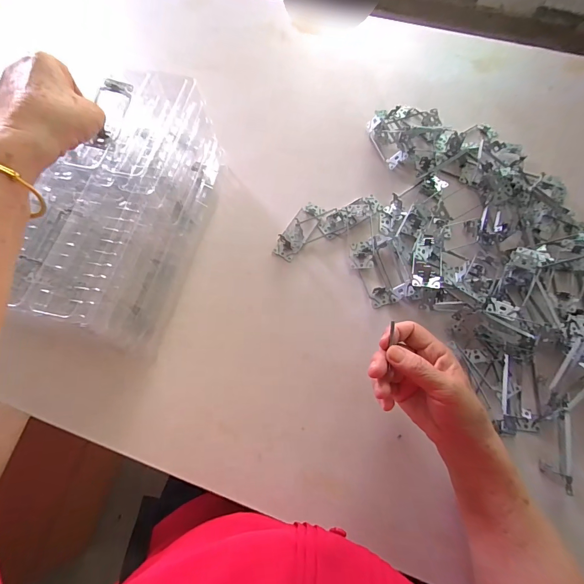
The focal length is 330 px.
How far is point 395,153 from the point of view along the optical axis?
0.55m

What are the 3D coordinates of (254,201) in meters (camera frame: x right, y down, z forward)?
(-0.060, -0.146, 0.538)

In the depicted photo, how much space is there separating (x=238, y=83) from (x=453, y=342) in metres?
0.59

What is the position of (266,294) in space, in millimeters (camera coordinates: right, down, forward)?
(-36, 4, 470)

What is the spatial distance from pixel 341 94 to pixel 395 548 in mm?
710

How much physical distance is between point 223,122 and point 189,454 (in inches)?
20.64

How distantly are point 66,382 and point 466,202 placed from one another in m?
0.62

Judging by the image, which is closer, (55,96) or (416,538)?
(55,96)

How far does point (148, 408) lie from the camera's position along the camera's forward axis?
422 millimetres

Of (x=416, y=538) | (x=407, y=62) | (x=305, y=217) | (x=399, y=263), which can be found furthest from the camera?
(x=407, y=62)

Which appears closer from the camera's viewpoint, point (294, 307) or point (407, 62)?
point (294, 307)

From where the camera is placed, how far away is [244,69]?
0.65m

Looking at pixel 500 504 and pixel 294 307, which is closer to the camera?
pixel 500 504

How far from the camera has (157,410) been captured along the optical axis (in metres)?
0.42

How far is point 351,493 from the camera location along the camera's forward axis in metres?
0.39

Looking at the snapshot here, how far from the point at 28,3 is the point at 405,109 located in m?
0.77

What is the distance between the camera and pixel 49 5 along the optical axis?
66.5cm

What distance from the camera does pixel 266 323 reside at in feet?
1.49

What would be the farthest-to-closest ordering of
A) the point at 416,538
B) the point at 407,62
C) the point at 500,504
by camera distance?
the point at 407,62
the point at 416,538
the point at 500,504

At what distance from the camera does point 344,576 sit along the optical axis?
0.844ft

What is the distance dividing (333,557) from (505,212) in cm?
50.0

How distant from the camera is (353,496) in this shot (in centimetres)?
39.0

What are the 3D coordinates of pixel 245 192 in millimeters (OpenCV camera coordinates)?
(-76, -162, 545)
